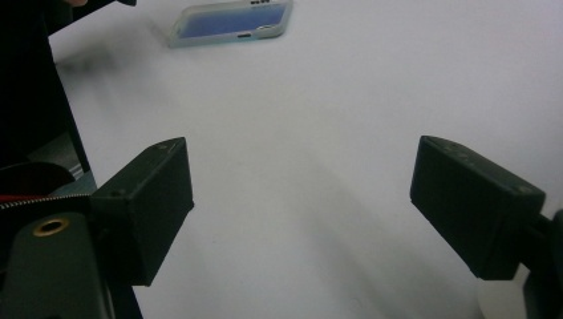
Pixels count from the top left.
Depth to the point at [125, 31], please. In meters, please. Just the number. 0.404
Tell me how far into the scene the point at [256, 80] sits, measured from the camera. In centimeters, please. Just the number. 27.3
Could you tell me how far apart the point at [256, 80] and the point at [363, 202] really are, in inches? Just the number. 6.2
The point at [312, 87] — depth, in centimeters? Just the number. 25.0
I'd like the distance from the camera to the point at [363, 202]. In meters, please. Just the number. 0.178
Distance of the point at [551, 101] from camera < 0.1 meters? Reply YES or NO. NO.
